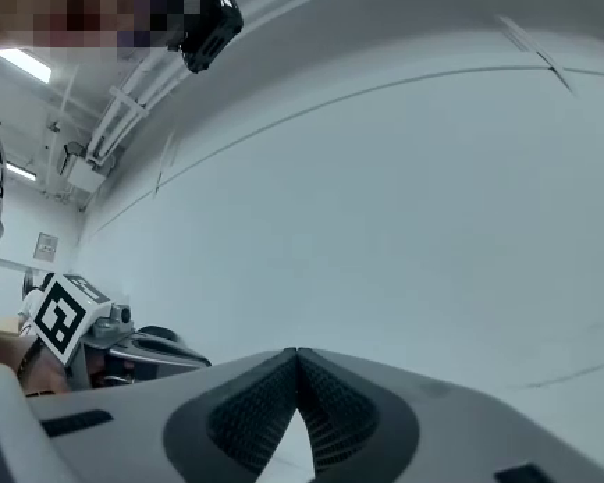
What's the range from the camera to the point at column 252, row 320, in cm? It's 70.6 cm away.
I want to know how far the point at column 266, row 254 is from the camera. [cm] The camera is 76.0 cm from the point at column 266, row 254.
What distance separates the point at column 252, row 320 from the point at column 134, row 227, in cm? Around 149.6 cm, point to point.
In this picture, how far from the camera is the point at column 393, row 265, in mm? I'd say 554 mm.
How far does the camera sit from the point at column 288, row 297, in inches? Approximately 26.4 in.
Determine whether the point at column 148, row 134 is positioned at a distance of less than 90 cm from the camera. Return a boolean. false
